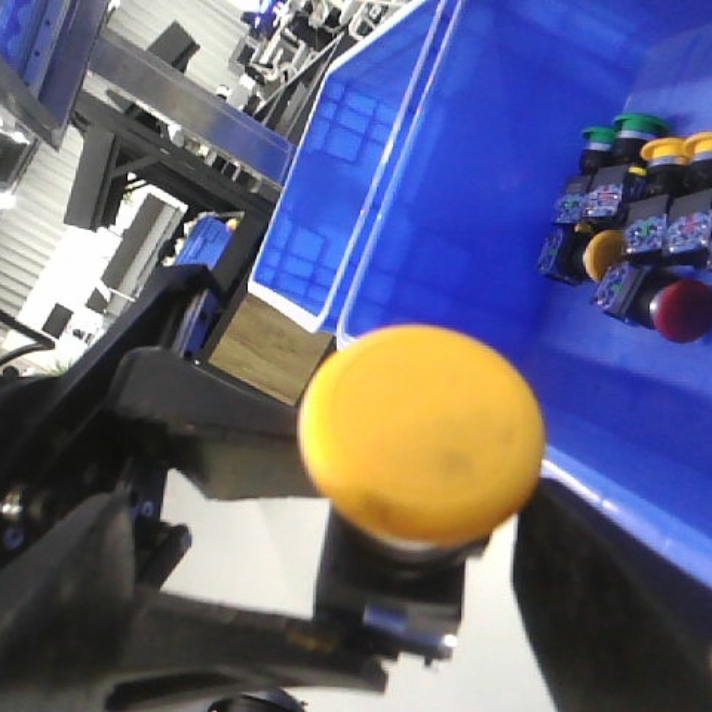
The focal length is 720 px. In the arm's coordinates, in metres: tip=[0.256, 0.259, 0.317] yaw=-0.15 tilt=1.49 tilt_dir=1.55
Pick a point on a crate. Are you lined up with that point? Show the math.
Crate: at (666, 430)
Going straight down, the gripper lands at: (400, 571)
Gap right in the picture ≈ -0.044 m, ignoring height (the point only appears right of the landing spot because of the viewpoint)
Gap up in the picture ≈ 0.265 m
Picture right, in the arm's axes = (cos(yaw), sin(yaw)) = (cos(-0.15), sin(-0.15)) = (0.989, -0.149)
Picture up, in the arm's axes = (-sin(yaw), cos(yaw)) = (0.149, 0.989)
Move = gap right × picture right + gap up × picture up = -0.044 × (0.989, -0.149) + 0.265 × (0.149, 0.989) = (-0.004, 0.269) m
Goal = tip + move = (0.256, 0.259) + (-0.004, 0.269) = (0.252, 0.528) m
Length of the move = √((-0.004)² + 0.269²) = 0.269 m
Lined up (within 0.02 m)? 0.269 ≥ 0.02, so no
